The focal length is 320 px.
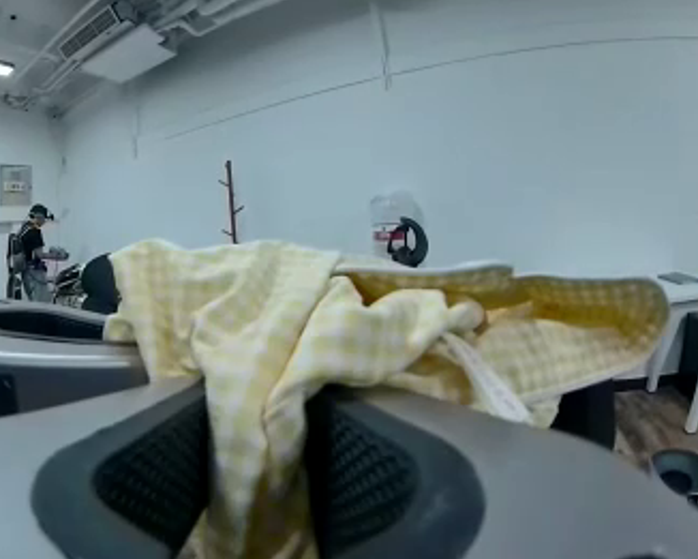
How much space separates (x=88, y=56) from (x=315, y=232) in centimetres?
264.6

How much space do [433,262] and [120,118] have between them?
11.618 feet

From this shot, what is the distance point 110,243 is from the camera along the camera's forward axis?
9.869 feet

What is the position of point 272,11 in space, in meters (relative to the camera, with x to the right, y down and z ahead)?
(-0.523, -2.176, 2.009)

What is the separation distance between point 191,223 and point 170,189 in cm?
44.5

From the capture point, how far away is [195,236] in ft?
8.497

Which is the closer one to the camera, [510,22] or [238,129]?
[510,22]

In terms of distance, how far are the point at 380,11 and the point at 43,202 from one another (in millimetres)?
4615

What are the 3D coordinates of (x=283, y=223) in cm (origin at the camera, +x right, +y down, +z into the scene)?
(-47.8, -40.6, 233.0)

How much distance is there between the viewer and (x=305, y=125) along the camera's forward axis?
214.3cm

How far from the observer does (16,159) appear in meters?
2.490

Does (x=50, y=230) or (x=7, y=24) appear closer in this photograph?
(x=7, y=24)

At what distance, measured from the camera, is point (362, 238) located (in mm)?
2181

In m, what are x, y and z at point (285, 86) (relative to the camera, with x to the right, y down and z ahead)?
(-0.431, -1.455, 2.121)

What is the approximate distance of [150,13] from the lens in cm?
168.0

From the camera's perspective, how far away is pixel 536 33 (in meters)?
1.597

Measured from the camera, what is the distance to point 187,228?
2610mm

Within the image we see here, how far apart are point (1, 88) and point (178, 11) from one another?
9.465 feet

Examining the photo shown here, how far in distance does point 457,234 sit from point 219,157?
1.934 metres

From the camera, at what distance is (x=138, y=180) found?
2.737 meters

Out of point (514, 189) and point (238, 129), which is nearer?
point (514, 189)
